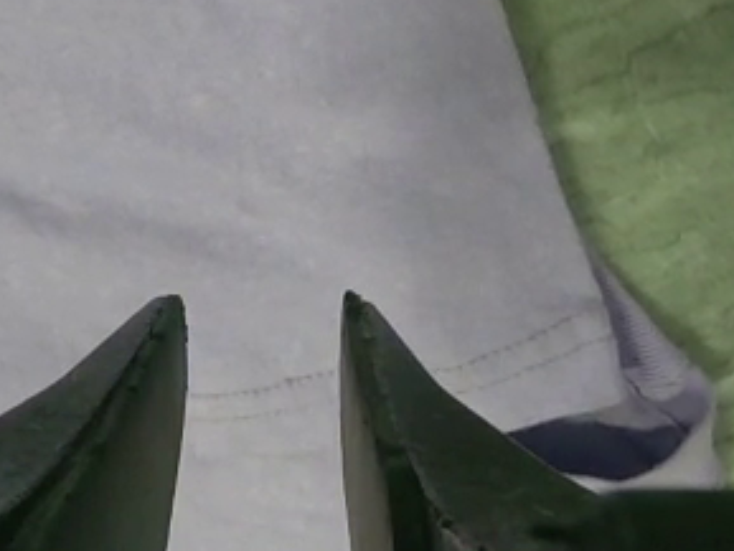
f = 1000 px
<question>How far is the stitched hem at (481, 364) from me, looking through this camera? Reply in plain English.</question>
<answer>The camera is 218 millimeters from the stitched hem at (481, 364).</answer>
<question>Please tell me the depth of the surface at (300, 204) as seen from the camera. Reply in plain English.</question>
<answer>It's about 206 millimeters away.</answer>
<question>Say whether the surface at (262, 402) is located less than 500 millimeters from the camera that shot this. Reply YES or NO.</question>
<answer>YES</answer>
